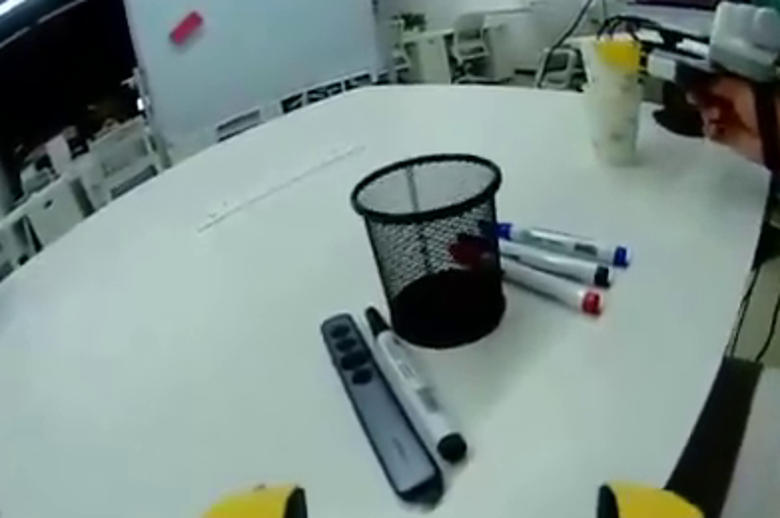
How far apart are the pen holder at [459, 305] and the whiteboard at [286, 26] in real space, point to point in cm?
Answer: about 140.1 cm
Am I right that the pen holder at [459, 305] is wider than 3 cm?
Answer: yes
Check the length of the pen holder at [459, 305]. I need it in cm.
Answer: about 12.9 cm
